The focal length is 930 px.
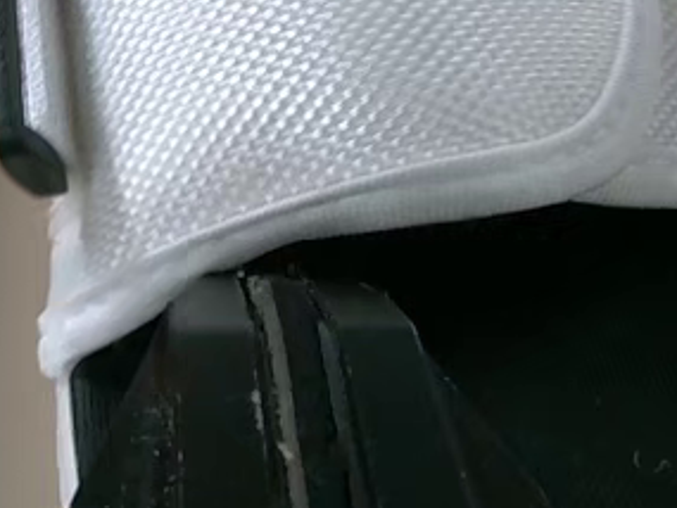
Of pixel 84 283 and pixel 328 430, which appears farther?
pixel 84 283

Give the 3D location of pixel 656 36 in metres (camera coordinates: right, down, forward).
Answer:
(0.035, -0.025, 0.110)

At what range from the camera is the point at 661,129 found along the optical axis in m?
0.112

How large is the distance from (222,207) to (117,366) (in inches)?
0.84

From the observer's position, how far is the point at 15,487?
0.120m

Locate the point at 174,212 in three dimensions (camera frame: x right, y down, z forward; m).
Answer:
(-0.016, -0.004, 0.087)

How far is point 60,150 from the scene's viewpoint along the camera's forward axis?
9.6 centimetres

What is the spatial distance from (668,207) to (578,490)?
0.036 metres

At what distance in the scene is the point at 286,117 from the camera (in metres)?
0.086

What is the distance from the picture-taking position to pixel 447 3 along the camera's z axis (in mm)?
96

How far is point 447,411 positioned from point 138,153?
1.62 inches

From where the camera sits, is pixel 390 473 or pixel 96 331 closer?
pixel 390 473

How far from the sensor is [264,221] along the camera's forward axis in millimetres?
84

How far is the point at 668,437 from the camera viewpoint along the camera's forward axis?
0.108 m

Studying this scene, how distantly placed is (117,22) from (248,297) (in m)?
0.039

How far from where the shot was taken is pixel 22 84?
0.320 ft

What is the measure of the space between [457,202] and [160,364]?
33 mm

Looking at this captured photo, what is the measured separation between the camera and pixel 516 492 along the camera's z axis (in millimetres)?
66

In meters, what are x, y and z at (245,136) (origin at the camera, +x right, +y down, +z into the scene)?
(-0.009, -0.011, 0.086)

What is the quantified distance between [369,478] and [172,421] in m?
0.014
